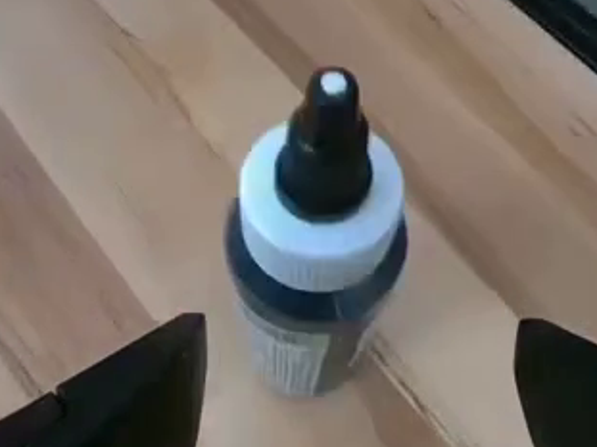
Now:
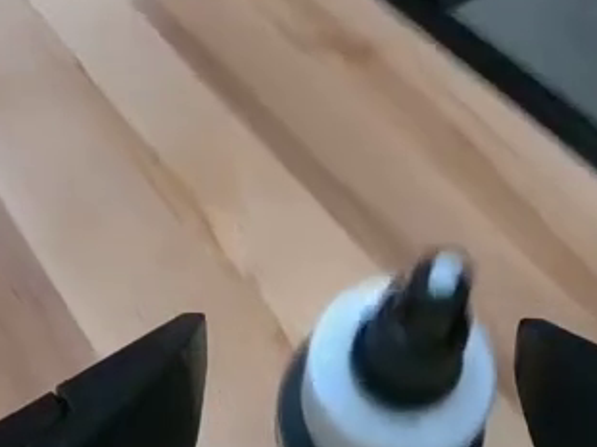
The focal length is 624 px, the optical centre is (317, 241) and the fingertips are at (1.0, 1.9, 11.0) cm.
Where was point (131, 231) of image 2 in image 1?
[108, 109]
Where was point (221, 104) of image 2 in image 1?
out of view
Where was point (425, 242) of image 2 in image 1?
[387, 111]
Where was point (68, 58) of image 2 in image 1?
out of view
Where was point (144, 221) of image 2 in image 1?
[120, 99]
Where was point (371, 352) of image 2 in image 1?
[289, 168]
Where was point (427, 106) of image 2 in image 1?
out of view
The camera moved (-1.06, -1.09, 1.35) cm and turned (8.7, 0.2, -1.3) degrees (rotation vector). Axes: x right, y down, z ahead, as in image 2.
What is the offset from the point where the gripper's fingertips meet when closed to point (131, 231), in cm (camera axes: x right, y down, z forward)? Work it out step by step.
Same point in image 1: (108, 109)
Lens distortion: small
Without the rotation = (108, 109) rotated by (-8.7, -0.2, 1.3) degrees = (112, 201)
Shift in y = 201 - 231 = -30 px
Pixels from centre = 201 - 241 = -40 px
Depth = (focal length * move down - pixels from centre * move ahead) / shift = (624 * (-1.09) - (-40) * 1.35) / (-30) = (-680.16 - (-54)) / (-30) = -626.16 / (-30) = 20.9 cm
Right of the camera = (x - centre x) * depth / focal length = (131 - 317) * 20.9 / 624 = -6.2 cm
Down from the camera = (y - centre y) * depth / focal length = (231 - 241) * 20.9 / 624 = -0.3 cm
Offset = (right, down, depth) - fingertips = (-6.2, -0.3, 20.9) - (1.0, 1.9, 11.0) = (-7.2, -2.2, 9.9) cm
If I closed now, would that point be between the fingertips? no
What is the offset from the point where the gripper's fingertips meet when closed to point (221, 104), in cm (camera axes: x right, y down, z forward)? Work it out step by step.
Same point in image 1: out of view, so can't triangulate
Depth by eye ~ 24.2 cm
Right of the camera = (x - centre x) * depth / focal length = (221 - 317) * 24.2 / 624 = -3.7 cm
Down from the camera = (y - centre y) * depth / focal length = (104 - 241) * 24.2 / 624 = -5.3 cm
Offset = (right, down, depth) - fingertips = (-3.7, -5.3, 24.2) - (1.0, 1.9, 11.0) = (-4.7, -7.2, 13.2) cm
If I closed now, would that point be between the fingertips? no
